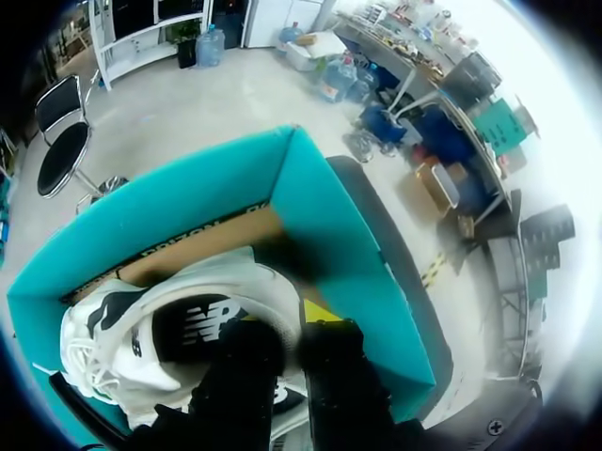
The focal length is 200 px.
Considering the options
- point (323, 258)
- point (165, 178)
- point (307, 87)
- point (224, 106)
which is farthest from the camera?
point (307, 87)

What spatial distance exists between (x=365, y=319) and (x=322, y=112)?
5.729 feet

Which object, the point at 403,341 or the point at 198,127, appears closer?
the point at 403,341

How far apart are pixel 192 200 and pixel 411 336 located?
23.2 cm

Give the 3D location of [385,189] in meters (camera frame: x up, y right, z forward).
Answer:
(0.301, 0.707, 1.426)

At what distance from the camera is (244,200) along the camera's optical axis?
23.1 centimetres

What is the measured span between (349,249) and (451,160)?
207.0cm

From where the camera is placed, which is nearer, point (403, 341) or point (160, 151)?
point (403, 341)

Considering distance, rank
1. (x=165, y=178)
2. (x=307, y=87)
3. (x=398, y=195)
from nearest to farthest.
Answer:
1. (x=165, y=178)
2. (x=398, y=195)
3. (x=307, y=87)

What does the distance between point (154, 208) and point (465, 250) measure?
7.993 ft

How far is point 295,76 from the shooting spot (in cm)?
162.7

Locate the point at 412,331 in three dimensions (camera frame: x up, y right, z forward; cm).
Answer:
(-8.5, 9.7, 12.6)

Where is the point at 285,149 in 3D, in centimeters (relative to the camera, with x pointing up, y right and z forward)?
(7.2, -0.9, 17.5)

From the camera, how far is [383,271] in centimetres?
13.8

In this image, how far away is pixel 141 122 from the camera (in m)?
1.03

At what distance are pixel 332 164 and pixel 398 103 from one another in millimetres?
2042

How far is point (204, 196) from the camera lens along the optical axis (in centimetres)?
17.5

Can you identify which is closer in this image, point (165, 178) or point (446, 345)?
point (165, 178)

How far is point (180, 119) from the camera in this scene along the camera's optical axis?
3.716 feet

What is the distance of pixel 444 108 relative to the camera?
126.2 cm

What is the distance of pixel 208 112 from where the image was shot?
1.22m

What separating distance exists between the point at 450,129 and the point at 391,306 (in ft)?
6.89

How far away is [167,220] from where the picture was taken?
171 mm
